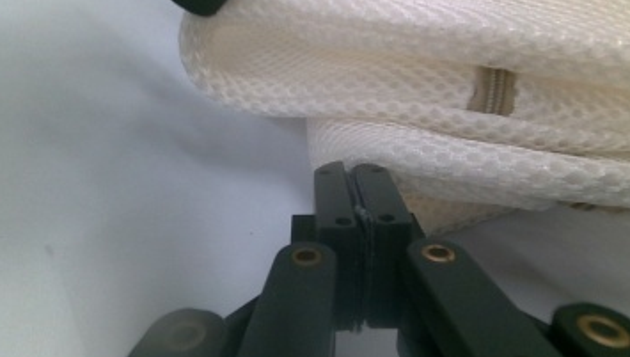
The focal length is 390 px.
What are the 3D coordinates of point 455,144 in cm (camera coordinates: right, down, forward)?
(3.5, -0.8, 9.5)

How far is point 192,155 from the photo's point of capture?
0.550ft

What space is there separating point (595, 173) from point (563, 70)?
0.080 ft

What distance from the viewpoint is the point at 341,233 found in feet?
0.256

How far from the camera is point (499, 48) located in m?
0.088

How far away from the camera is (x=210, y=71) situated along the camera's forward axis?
108 millimetres

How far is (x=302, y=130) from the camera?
16.9 cm

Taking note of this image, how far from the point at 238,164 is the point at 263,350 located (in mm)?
119

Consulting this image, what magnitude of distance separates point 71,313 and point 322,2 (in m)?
0.132

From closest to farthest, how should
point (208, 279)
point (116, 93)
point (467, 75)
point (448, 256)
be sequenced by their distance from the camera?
point (448, 256) → point (467, 75) → point (208, 279) → point (116, 93)

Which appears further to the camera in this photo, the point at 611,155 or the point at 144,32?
the point at 144,32

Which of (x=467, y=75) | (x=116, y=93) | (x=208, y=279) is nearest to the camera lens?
(x=467, y=75)

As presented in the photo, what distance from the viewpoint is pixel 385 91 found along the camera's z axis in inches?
4.07

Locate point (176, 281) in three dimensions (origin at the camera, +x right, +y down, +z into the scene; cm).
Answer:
(-4.9, 3.7, 13.7)

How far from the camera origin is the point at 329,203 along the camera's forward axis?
0.087m

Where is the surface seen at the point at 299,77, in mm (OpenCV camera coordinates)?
(-5, -29, 109)

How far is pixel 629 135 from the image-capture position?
0.304 ft

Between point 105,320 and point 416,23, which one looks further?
point 105,320

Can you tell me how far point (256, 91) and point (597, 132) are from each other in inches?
3.51

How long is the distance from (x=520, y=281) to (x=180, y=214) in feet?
0.411

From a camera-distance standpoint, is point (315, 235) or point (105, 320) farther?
point (105, 320)

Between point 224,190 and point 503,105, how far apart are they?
0.346 ft

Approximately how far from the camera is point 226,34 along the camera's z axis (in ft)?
0.339
